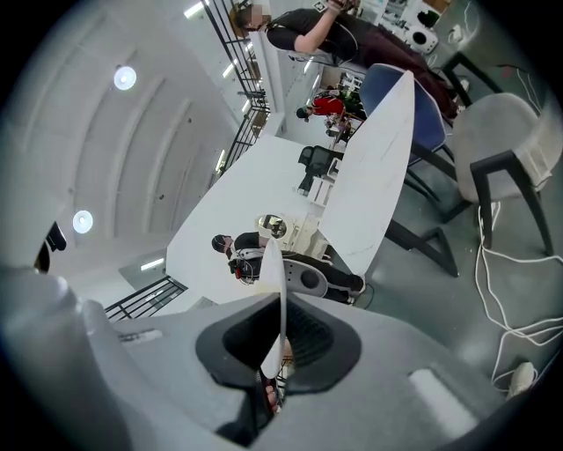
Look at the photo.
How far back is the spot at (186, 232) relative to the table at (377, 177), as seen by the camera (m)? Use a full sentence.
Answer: With the table at (377, 177) set to zero depth, the spot at (186, 232) sits at 2.24 m.
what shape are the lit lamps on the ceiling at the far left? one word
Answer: round
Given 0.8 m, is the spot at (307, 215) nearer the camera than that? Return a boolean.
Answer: False
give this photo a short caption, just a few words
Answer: fisheye view of a busy workshop
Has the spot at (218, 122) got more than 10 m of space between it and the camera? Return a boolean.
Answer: False
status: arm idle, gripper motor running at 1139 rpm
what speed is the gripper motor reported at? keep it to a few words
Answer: 1139 rpm
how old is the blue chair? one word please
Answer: unknown
